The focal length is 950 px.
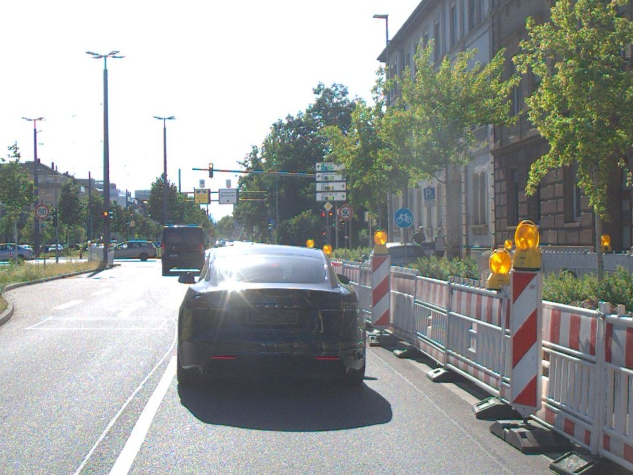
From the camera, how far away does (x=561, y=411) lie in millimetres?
7272

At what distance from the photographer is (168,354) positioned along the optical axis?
40.6 ft

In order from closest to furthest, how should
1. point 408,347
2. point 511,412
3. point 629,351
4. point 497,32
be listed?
1. point 629,351
2. point 511,412
3. point 408,347
4. point 497,32

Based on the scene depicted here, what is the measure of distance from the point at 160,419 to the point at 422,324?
17.4ft

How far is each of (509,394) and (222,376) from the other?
2.70 m

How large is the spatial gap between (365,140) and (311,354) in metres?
29.8

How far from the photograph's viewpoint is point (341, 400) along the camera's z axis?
9.21m

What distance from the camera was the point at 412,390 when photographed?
385 inches

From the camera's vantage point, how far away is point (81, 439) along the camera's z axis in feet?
23.6

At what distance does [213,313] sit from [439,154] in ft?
61.9

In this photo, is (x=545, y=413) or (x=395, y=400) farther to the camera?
(x=395, y=400)

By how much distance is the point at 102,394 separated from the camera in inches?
366

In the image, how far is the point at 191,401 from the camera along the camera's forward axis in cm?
887

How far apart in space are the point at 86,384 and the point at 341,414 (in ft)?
9.78

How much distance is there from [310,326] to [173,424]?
5.84 feet

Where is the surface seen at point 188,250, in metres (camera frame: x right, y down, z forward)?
(-6.07, 0.60, 44.71)

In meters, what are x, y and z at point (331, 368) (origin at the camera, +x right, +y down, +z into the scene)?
(0.14, 1.18, 8.97)

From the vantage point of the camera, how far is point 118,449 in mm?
6894

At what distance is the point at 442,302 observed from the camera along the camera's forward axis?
1141cm

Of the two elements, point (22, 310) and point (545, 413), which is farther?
point (22, 310)

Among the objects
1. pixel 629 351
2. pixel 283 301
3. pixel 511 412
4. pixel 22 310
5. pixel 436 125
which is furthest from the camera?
pixel 436 125

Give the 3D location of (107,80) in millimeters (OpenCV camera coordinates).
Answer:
(-12714, -9095, 57268)

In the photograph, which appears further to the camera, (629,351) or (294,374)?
(294,374)
